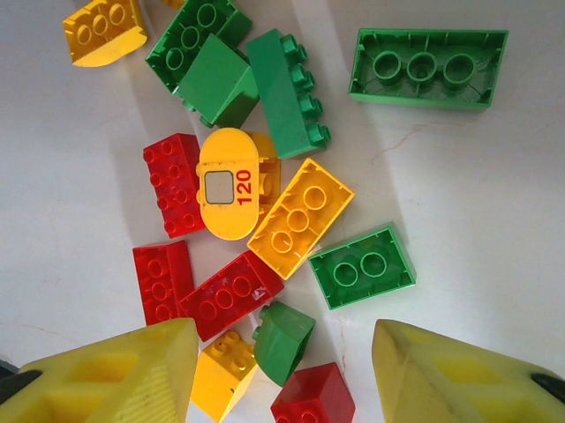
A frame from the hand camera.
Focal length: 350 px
A gripper closing on the green lego at 428,68 needs an opening of about 0.03 m.
The object referred to as the green lego at 428,68 is roughly 0.06 m long.
